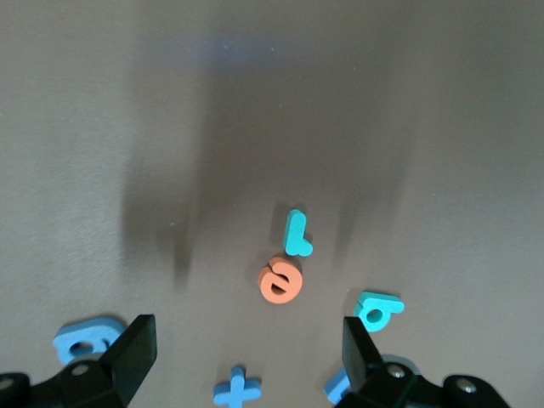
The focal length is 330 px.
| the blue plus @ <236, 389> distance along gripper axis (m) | 0.035 |
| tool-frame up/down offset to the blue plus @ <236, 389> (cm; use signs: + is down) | +6.1 |
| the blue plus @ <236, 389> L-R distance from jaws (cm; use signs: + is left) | +1.2 |
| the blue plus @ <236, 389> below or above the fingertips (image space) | below |
